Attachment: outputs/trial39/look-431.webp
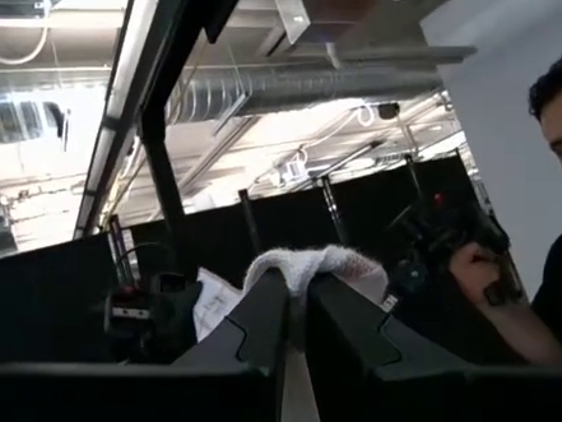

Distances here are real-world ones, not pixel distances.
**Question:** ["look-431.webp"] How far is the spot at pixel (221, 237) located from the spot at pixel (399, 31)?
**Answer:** Close to 2.65 metres.

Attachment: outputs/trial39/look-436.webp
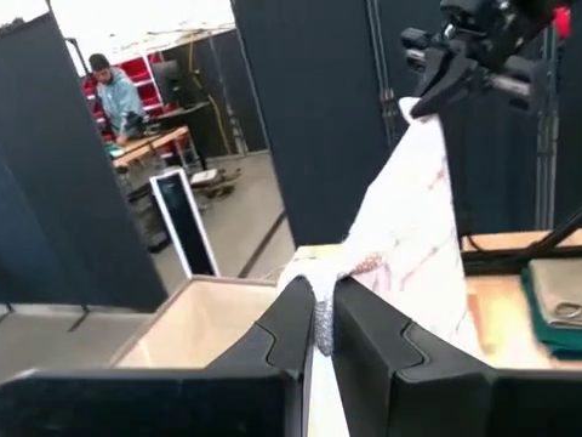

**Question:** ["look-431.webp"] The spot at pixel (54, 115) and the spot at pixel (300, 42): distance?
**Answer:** ~1.57 metres

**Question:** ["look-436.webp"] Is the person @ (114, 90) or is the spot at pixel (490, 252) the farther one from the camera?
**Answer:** That would be the person @ (114, 90).

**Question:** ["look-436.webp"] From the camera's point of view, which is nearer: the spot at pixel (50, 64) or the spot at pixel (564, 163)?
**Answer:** The closer one is the spot at pixel (564, 163).

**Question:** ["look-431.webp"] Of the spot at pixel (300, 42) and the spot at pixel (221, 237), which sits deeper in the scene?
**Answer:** The spot at pixel (300, 42) lies farther out.

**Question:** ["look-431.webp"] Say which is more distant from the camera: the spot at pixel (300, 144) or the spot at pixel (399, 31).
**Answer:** The spot at pixel (300, 144) sits farther back.

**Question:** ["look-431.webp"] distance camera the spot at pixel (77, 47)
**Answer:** Looks like 2.34 metres.

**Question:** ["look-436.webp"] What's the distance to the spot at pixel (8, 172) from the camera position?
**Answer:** The camera is 2.36 metres from the spot at pixel (8, 172).

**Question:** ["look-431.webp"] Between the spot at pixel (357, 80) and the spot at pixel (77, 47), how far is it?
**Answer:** Around 2.06 metres, point to point.

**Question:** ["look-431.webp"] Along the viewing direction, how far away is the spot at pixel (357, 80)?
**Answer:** Around 3.34 metres.

